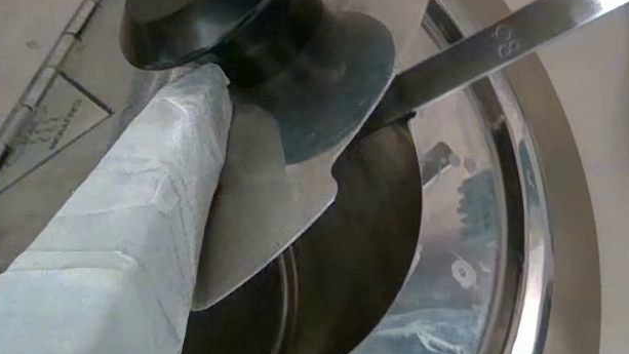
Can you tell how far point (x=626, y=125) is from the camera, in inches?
Roughly 11.6 inches from the viewpoint.
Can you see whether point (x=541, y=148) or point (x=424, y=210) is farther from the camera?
Point (x=541, y=148), by depth.
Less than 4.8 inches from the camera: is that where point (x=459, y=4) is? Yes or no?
No.
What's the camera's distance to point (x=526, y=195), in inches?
Roughly 9.7 inches.
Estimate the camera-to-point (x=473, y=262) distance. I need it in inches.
The camera is 9.1 inches from point (x=473, y=262).
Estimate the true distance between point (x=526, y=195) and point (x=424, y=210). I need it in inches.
About 1.8 inches, straight-line.
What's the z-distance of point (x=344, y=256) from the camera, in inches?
It's 8.5 inches away.
